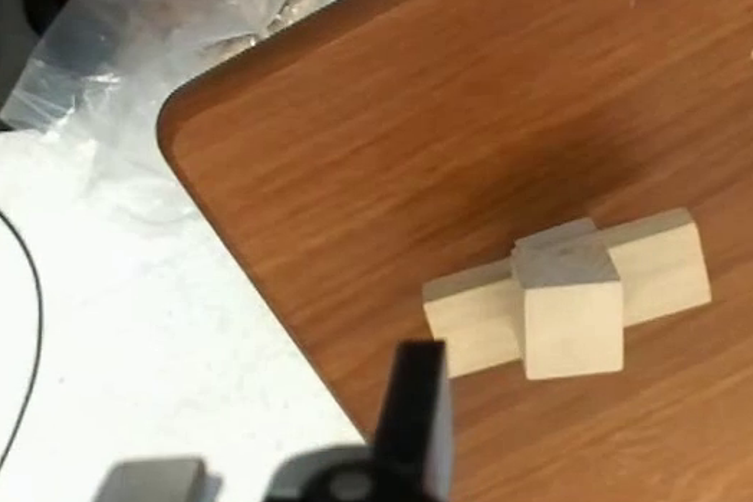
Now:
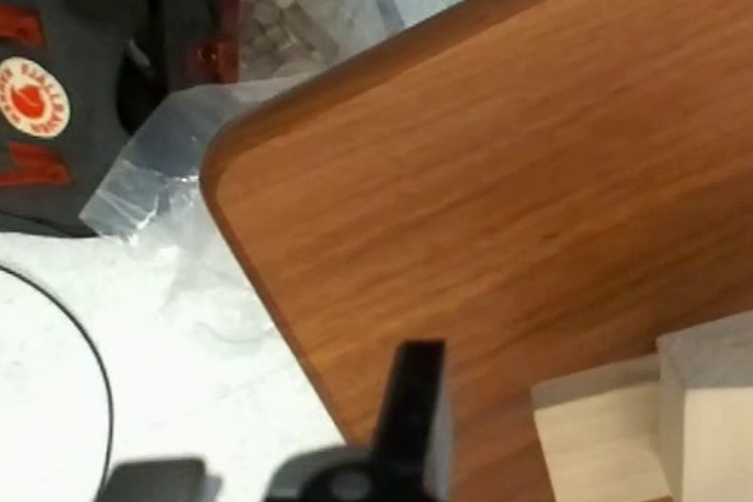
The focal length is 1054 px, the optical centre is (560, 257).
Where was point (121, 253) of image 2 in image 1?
[37, 145]
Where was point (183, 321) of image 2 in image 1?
[103, 206]
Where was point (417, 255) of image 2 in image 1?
[332, 187]
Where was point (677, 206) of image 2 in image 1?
[527, 143]
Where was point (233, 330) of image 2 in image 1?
[152, 212]
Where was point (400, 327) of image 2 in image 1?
[322, 242]
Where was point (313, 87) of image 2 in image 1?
[243, 61]
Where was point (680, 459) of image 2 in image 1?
[525, 335]
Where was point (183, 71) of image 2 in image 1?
out of view
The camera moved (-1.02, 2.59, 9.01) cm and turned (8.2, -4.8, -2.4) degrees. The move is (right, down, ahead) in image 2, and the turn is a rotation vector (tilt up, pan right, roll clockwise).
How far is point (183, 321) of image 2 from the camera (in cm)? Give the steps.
Same point in image 1: (103, 206)
Lens distortion: small
Without the rotation = (103, 206) rotated by (-8.2, 4.8, 2.4) degrees = (203, 340)
Parallax in x = 203 - 183 = 20 px
Pixels from centre = 203 - 560 = -357 px
Depth = (focal length × move right - pixels from centre × move ahead) / parallax = (1054 × (-1.02) - (-357) × 9.01) / 20 = (-1075.08 - (-3216.57)) / 20 = 2141.49 / 20 = 107.1 cm
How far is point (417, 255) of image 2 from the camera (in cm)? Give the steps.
Same point in image 1: (332, 187)
Lens distortion: small
Without the rotation = (332, 187) rotated by (-8.2, 4.8, 2.4) degrees = (423, 331)
Parallax in y = 331 - 255 = 76 px
Pixels from centre = 331 - 257 = 74 px
Depth = (focal length × move down - pixels from centre × move ahead) / parallax = (1054 × 2.59 - 74 × 9.01) / 76 = (2729.86 - 666.74) / 76 = 2063.12 / 76 = 27.1 cm
